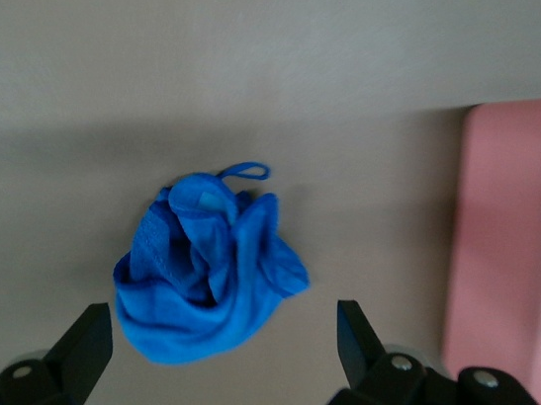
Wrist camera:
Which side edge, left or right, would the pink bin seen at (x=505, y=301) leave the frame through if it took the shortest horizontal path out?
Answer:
Right
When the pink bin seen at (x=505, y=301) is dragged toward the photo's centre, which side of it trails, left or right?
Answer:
Right
